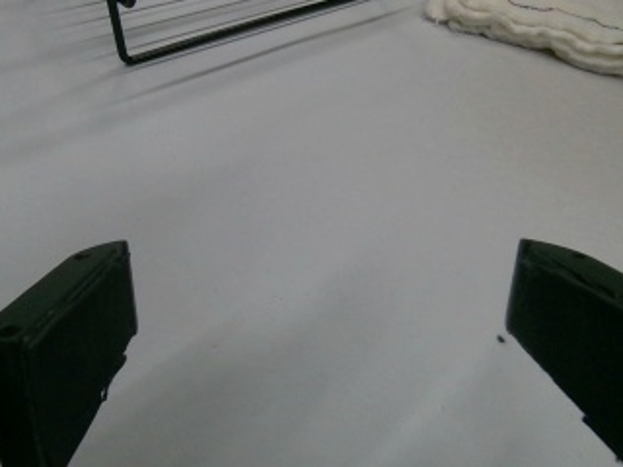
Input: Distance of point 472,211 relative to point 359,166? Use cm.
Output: 5.2 cm
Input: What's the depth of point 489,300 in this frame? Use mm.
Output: 162 mm
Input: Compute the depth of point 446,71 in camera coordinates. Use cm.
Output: 26.0 cm
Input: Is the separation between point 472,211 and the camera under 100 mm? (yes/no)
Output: No
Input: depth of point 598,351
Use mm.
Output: 77 mm
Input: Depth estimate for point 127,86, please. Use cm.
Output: 20.2 cm
